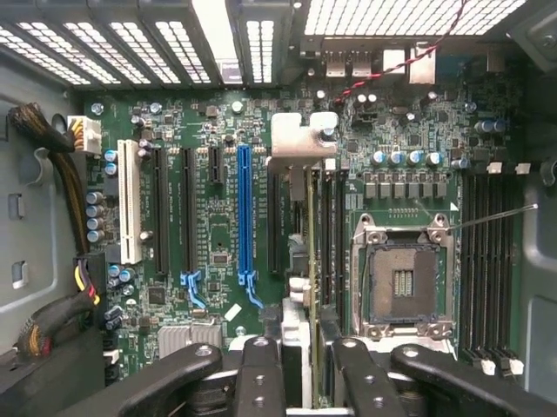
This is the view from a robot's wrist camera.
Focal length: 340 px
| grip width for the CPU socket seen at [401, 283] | 3.0 inches |
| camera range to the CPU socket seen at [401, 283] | 10.0 inches |
